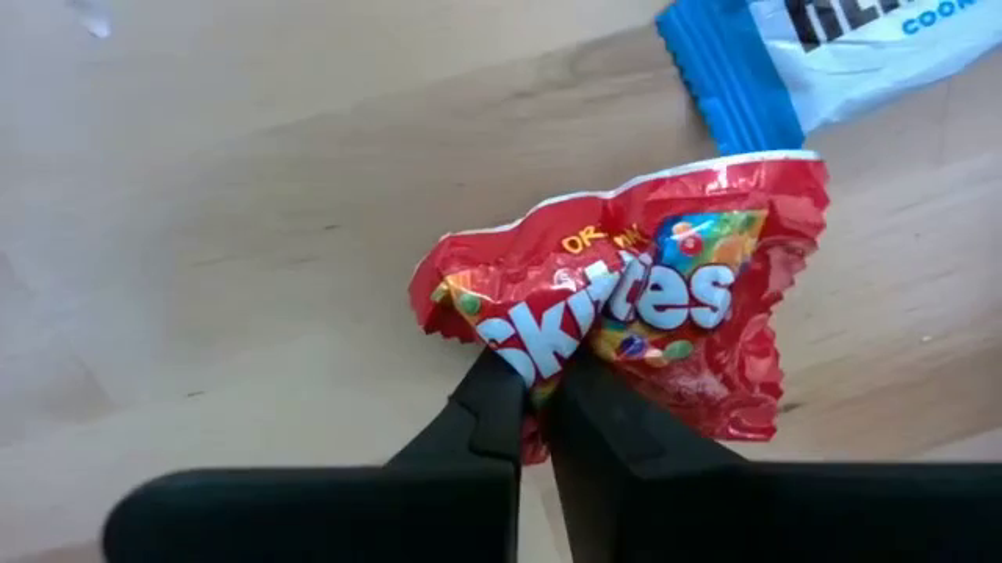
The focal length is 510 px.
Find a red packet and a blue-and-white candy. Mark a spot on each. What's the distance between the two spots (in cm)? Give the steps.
Red packet: at (525, 347), depth: about 8.5 cm
Blue-and-white candy: at (783, 63), depth: about 8.1 cm
Difference in the image plane: about 6.2 cm
Depth difference = 8.5 - 8.1 = 0.4 cm
Straight-line distance = sqrt(difference in the image plane^2 + depth difference^2) = sqrt(6.2^2 + 0.4^2) = 6.2 cm
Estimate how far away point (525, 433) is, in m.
0.090
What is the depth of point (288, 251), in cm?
9.4
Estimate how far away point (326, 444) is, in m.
0.112
